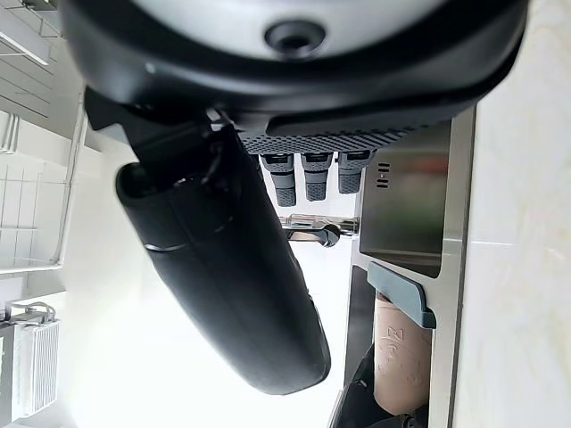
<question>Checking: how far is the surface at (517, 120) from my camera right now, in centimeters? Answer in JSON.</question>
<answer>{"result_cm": 10.2}</answer>
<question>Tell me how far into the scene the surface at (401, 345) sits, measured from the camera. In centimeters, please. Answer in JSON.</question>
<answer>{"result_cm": 28.8}</answer>
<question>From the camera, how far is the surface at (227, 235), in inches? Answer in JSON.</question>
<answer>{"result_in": 2.3}</answer>
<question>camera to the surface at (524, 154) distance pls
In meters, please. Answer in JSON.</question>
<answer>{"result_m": 0.099}</answer>
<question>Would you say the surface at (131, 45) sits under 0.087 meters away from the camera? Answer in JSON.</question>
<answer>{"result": true}</answer>
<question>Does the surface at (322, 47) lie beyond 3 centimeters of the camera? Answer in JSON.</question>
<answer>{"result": true}</answer>
